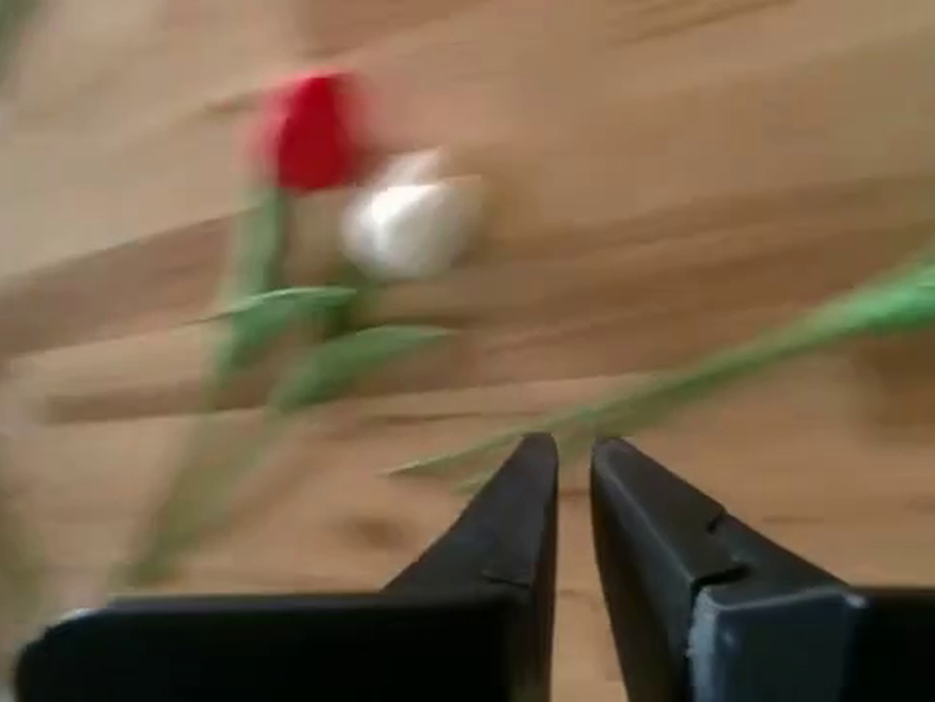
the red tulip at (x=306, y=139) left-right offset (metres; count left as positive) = 0.087
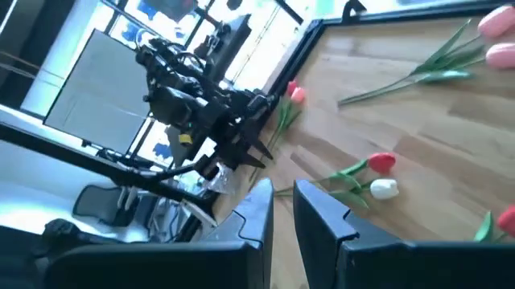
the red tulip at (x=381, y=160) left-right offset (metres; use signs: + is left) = -0.192
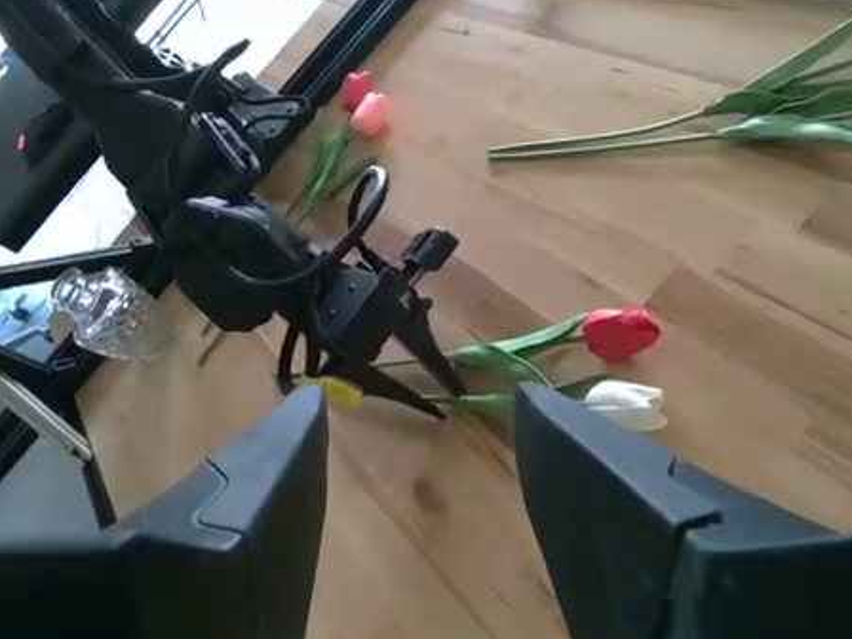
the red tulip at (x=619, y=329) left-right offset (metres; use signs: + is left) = -0.142
